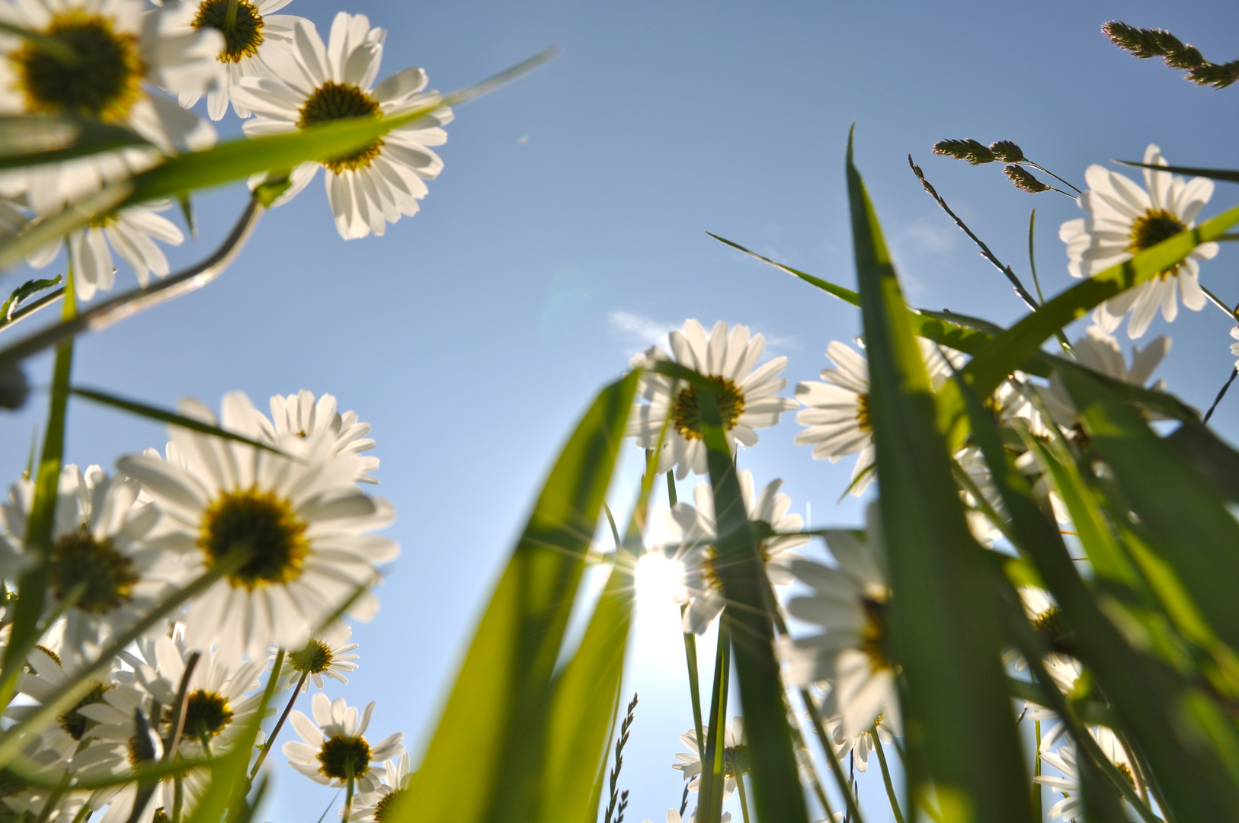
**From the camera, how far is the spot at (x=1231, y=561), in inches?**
3.2 inches.

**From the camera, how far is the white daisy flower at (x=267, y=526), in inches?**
4.7 inches.

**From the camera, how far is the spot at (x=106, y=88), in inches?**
4.5 inches.

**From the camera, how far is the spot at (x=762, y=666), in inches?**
4.0 inches.

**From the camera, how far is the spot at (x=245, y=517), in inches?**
4.7 inches.

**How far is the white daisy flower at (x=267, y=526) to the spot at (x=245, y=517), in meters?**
0.004 meters.

